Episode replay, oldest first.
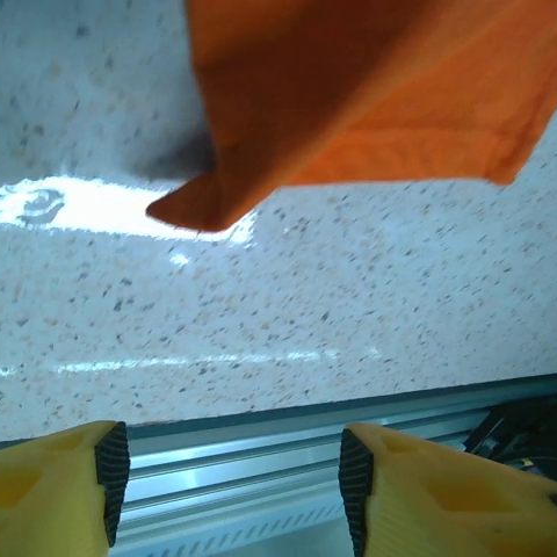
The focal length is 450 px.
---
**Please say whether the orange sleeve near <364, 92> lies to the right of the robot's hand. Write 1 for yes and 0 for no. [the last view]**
1

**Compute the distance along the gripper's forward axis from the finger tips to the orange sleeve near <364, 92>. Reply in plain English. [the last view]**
2.4 inches more.

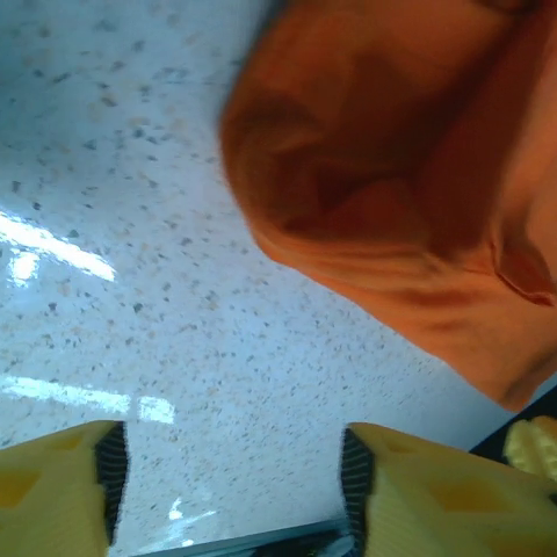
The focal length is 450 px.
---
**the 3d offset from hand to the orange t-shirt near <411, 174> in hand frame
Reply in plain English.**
Move the gripper 2.2 inches right, 1.5 inches up and 2.8 inches forward.

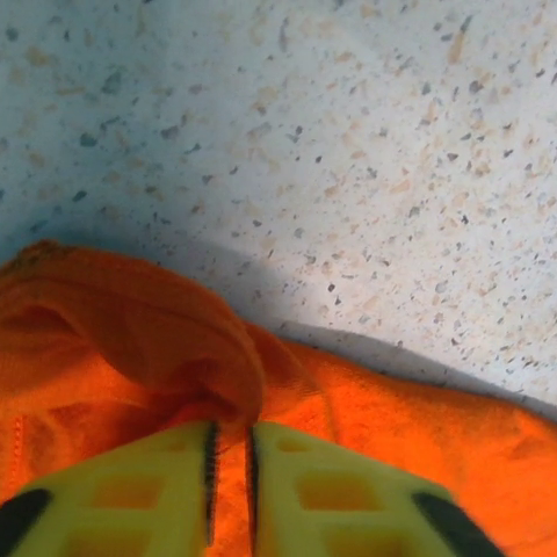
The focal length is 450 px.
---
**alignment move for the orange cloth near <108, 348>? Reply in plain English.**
Move 1.0 inches left and 0.7 inches up to align with the orange cloth near <108, 348>.

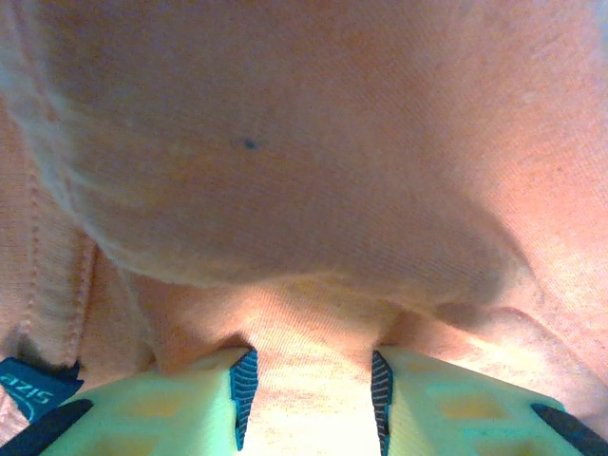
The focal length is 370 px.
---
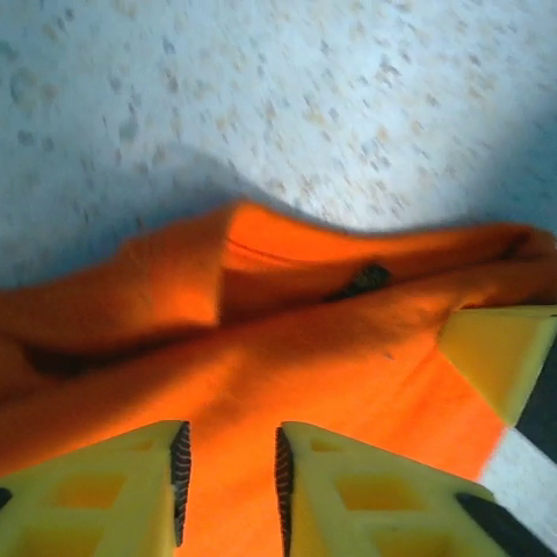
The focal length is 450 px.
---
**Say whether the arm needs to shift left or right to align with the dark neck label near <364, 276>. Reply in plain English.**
Right, as far as I can tell.

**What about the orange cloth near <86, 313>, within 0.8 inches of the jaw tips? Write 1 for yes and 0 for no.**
0

